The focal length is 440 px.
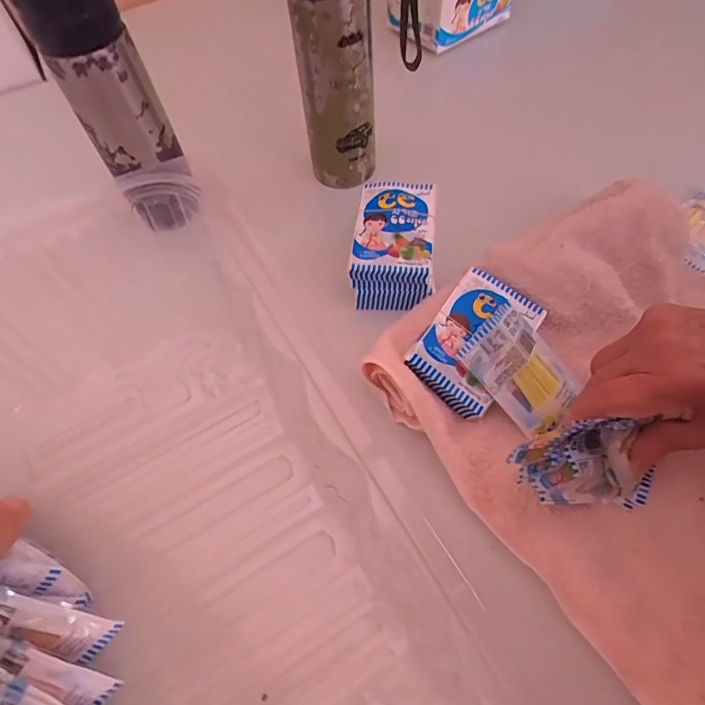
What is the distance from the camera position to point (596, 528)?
29.3cm

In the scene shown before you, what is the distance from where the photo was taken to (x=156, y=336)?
15.34 inches

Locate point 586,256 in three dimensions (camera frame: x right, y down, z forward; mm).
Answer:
(193, -79, 365)

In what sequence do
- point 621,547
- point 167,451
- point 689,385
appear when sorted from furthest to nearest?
1. point 167,451
2. point 621,547
3. point 689,385

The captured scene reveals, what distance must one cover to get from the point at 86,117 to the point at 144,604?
0.371m

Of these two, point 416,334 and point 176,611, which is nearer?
point 176,611

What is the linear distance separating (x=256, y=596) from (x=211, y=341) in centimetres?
20.6

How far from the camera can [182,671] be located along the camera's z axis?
0.275 meters

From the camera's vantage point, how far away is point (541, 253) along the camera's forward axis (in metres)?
0.359

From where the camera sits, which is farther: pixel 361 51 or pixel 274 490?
pixel 361 51

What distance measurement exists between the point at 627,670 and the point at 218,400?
1.052ft

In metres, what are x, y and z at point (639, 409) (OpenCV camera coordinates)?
(0.160, 0.032, 0.247)

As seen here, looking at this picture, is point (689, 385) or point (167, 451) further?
point (167, 451)

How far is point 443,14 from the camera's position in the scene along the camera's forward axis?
1.783 feet

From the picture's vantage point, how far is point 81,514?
31.7 centimetres

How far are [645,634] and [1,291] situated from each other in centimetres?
46.3

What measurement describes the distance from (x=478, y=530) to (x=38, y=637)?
0.875 ft

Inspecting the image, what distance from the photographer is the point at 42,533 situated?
1.017ft

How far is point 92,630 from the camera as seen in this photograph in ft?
0.873

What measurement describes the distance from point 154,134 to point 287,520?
0.340 metres

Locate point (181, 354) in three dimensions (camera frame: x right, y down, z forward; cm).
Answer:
(-14.8, 0.2, 38.5)

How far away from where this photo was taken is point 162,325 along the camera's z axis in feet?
1.289

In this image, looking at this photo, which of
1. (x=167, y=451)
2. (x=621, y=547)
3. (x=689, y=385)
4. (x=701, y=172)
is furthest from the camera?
(x=701, y=172)
